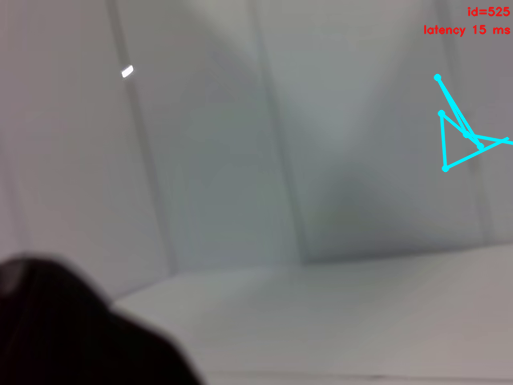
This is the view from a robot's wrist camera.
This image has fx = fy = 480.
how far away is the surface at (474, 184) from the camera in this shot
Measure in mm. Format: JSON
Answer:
{"estimate_mm": 964}
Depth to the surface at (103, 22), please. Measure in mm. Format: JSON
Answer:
{"estimate_mm": 1218}
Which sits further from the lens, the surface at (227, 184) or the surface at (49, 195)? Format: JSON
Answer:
{"estimate": "surface at (227, 184)"}
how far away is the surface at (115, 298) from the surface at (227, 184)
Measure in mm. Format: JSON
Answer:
{"estimate_mm": 377}
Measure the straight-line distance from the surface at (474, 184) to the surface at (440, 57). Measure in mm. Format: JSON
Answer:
{"estimate_mm": 260}
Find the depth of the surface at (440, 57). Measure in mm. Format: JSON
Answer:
{"estimate_mm": 962}
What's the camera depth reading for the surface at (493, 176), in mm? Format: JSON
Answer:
{"estimate_mm": 948}
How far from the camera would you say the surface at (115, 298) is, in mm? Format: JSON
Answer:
{"estimate_mm": 1103}
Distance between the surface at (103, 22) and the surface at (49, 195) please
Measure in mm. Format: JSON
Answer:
{"estimate_mm": 468}
